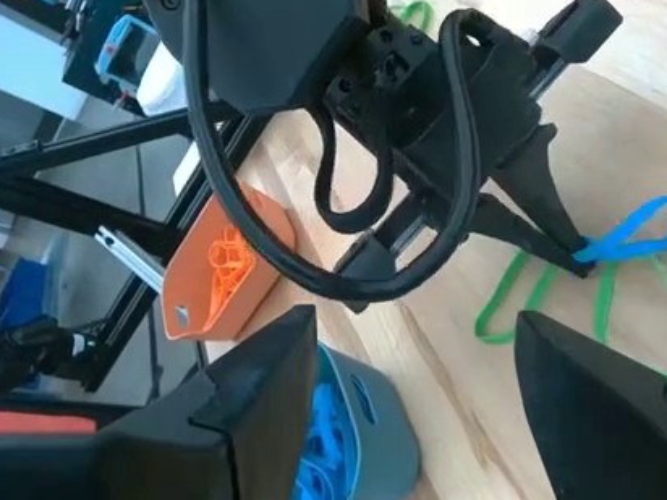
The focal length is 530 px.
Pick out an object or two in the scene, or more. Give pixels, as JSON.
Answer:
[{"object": "green bands", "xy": [604, 305]}]

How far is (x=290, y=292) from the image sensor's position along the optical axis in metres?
0.48

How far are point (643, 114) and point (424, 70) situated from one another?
146 millimetres

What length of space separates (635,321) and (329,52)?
0.19 m

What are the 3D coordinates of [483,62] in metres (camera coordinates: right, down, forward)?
(0.053, -0.067, 0.181)

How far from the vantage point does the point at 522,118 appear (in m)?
0.19

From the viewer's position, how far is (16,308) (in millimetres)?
3639

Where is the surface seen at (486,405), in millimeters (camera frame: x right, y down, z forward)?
(85, 86, 288)

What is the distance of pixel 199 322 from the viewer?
53.8cm

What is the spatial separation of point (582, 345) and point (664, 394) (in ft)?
0.06

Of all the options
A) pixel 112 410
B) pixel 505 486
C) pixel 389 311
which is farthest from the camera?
pixel 112 410

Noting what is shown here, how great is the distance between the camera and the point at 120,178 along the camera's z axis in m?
3.81

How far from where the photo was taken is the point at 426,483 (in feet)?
0.99

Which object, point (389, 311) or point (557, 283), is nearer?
point (557, 283)

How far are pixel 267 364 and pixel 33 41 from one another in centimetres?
563.4

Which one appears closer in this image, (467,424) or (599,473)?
(599,473)

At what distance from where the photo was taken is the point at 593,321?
9.97 inches

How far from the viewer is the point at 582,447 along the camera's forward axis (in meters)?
0.08
